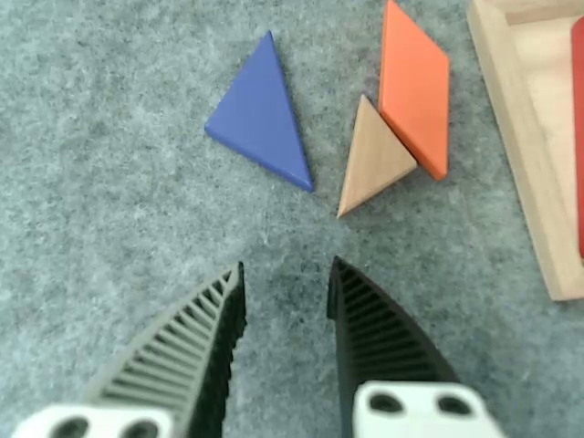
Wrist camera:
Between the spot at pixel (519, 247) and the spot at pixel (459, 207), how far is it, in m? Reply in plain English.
As the crow flies, the spot at pixel (459, 207) to the spot at pixel (519, 247) is 0.026 m.
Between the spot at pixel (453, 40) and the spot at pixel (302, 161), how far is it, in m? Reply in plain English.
As the crow flies, the spot at pixel (302, 161) to the spot at pixel (453, 40) is 0.084 m.
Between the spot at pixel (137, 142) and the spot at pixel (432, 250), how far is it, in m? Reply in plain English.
As the crow flies, the spot at pixel (432, 250) to the spot at pixel (137, 142) is 0.120 m.
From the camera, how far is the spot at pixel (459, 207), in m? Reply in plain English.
Along the camera's viewing axis, the spot at pixel (459, 207) is 0.158 m out.
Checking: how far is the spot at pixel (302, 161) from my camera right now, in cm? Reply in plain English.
Relative to the camera, the spot at pixel (302, 161) sits at a depth of 15.5 cm.
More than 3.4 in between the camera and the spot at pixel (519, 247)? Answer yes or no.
Yes
